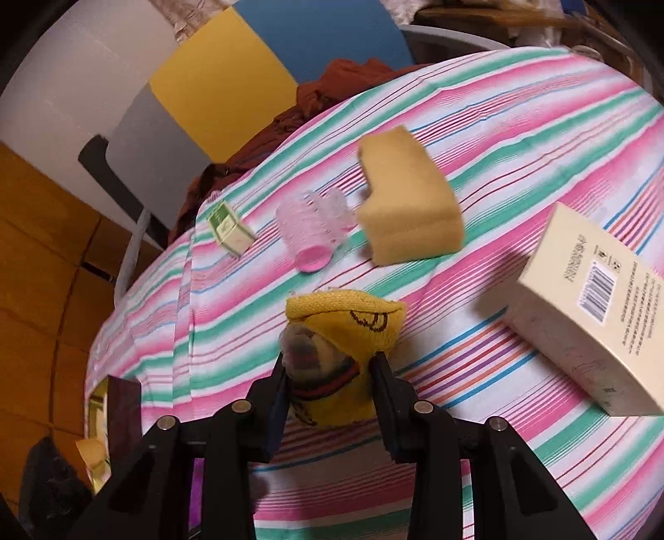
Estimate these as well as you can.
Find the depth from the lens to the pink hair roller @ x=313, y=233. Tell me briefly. Around 0.165m.
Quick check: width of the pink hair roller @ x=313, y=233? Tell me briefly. My estimate is 0.053m.
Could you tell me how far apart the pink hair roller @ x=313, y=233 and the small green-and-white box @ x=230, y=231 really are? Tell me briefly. Roughly 0.097m.
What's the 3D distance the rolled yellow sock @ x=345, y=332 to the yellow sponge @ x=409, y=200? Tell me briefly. roughly 0.072m
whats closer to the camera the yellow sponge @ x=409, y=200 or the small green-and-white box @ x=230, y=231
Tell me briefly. It's the yellow sponge.
